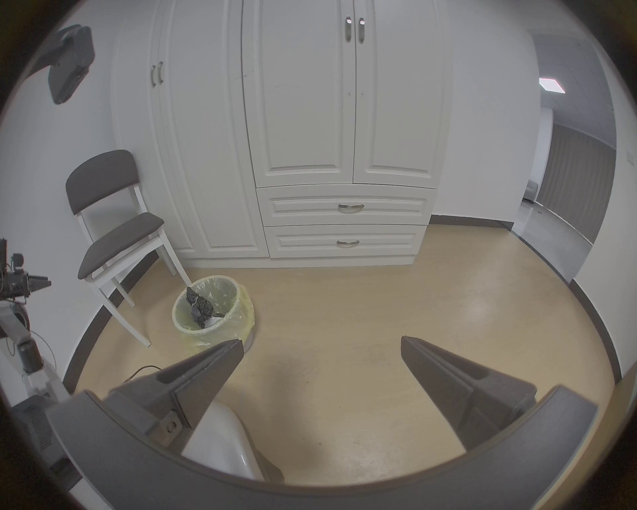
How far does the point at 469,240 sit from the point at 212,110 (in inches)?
72.43

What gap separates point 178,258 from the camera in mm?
887

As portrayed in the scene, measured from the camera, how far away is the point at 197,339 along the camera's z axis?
369 millimetres

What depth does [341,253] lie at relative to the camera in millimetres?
864

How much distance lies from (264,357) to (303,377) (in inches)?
6.18

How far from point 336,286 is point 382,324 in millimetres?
283

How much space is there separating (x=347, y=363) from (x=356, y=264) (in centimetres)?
51.7

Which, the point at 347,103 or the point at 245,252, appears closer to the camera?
the point at 347,103

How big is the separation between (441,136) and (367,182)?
1.217 ft

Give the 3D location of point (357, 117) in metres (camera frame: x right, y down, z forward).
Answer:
(0.138, -0.488, 0.505)

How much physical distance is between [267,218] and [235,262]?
36.2 centimetres

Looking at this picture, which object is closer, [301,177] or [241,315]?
[241,315]

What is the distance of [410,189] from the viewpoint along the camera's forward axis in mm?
656

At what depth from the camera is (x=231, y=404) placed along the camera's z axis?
1.304 ft

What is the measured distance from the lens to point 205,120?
47.9cm

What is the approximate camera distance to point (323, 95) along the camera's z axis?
46.0cm

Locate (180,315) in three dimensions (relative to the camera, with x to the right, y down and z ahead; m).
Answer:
(-0.422, 0.185, 0.421)

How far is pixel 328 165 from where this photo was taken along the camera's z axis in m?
0.613

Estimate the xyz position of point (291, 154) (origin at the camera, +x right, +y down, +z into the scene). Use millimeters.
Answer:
(-102, -377, 588)

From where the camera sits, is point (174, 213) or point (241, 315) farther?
point (174, 213)

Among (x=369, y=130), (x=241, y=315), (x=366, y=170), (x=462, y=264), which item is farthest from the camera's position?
(x=462, y=264)

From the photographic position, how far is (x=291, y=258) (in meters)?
0.897

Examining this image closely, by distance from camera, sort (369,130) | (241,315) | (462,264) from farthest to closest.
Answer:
(462,264)
(369,130)
(241,315)
